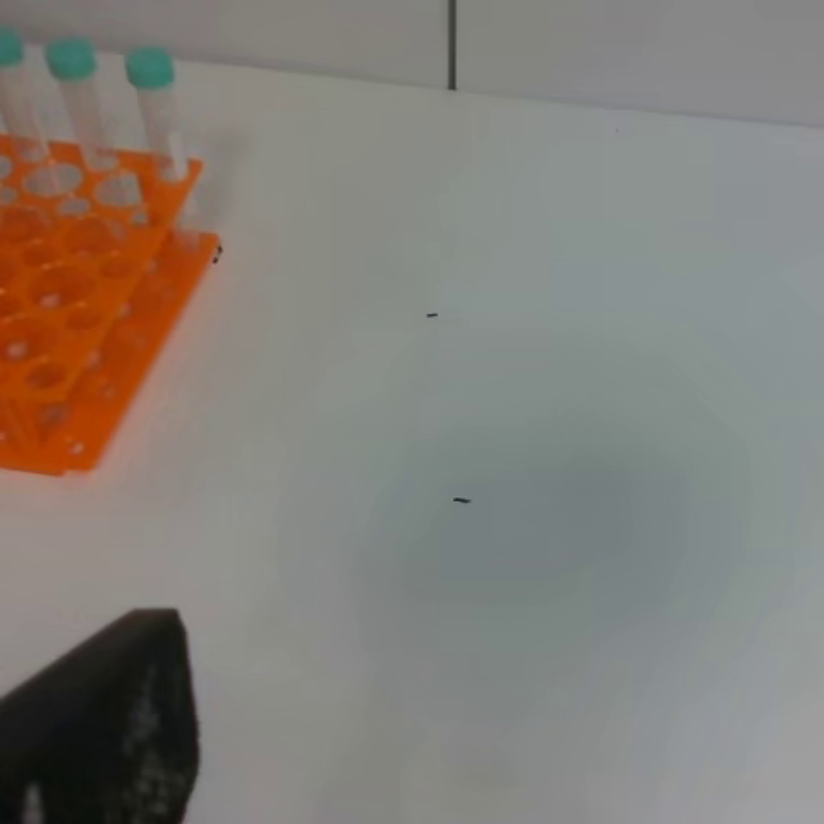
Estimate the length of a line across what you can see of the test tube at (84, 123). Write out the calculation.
Actual span ≈ 6.0 cm
Opposite edges: (67, 40), (94, 171)
Span in pixels = √((94 − 67)² + (171 − 40)²) = 134 px
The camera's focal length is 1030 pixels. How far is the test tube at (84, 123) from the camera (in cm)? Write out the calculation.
Depth = focal length × actual span ÷ span in pixels = 1030 × 6.0 ÷ 134 = 46.1 cm
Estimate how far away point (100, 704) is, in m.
0.096
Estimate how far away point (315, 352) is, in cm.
53.0
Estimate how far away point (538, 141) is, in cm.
66.7
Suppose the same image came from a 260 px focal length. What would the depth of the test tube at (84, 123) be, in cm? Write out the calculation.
Depth = focal length × actual span ÷ span in pixels = 260 × 6.0 ÷ 134 = 11.6 cm
